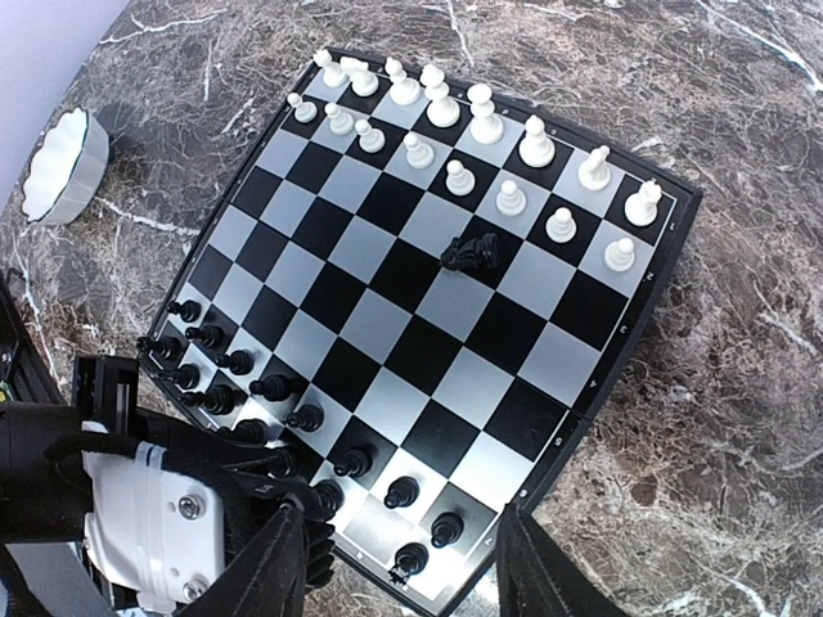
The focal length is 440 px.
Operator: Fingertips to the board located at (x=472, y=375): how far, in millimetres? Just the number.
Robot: 134
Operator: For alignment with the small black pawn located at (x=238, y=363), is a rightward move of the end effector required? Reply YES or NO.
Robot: NO
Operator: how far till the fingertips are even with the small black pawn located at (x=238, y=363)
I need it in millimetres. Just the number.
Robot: 155
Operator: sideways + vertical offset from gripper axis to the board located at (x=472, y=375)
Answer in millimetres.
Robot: right by 37; down by 39
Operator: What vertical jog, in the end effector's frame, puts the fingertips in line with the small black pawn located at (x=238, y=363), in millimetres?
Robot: down by 53
